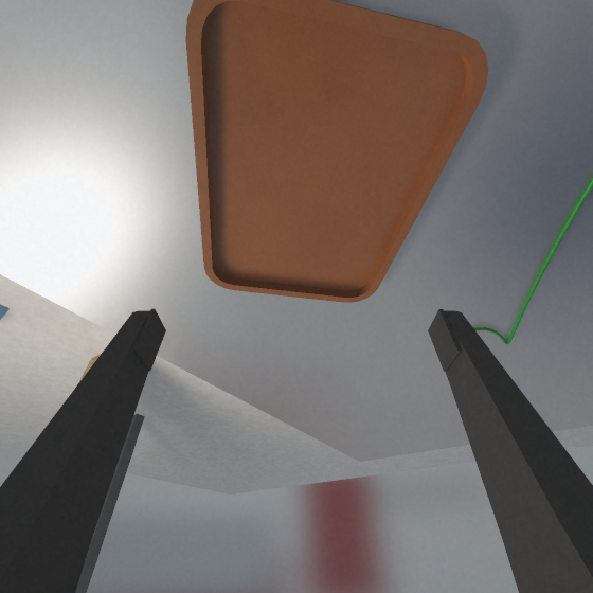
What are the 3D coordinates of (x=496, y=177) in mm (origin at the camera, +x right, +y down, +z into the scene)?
(127, -76, 187)

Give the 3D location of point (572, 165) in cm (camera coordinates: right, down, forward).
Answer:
(17.0, -8.1, 18.2)

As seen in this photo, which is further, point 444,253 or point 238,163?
point 444,253

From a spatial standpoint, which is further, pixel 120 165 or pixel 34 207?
pixel 34 207

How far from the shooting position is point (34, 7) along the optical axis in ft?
0.421

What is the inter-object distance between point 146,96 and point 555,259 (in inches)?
12.18

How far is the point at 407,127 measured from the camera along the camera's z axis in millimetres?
162

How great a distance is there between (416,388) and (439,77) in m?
0.370

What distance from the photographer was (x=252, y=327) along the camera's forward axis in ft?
0.996

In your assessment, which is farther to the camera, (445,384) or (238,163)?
(445,384)

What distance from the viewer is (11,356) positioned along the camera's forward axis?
68.84 inches

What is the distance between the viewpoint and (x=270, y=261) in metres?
0.233

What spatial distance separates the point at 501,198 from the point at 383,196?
8.1 centimetres

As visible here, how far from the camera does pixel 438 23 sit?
0.133m

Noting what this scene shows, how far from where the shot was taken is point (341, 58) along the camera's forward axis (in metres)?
0.140

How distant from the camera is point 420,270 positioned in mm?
246

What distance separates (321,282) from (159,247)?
0.431 feet

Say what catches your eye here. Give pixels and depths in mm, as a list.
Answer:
- tray (319,138): 166 mm
